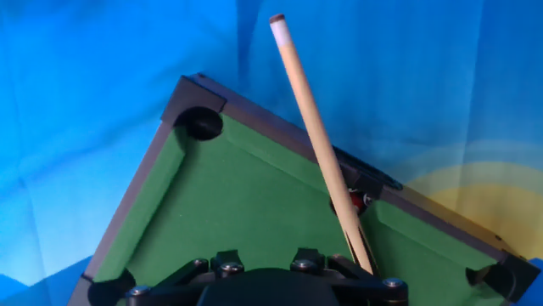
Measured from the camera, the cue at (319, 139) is 26.9cm away.
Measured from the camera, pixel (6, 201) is 39.4cm away.
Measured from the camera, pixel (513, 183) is 39.5cm away.
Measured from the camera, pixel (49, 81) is 36.3cm away.
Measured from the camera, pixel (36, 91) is 36.5cm away.
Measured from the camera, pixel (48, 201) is 39.4cm away.
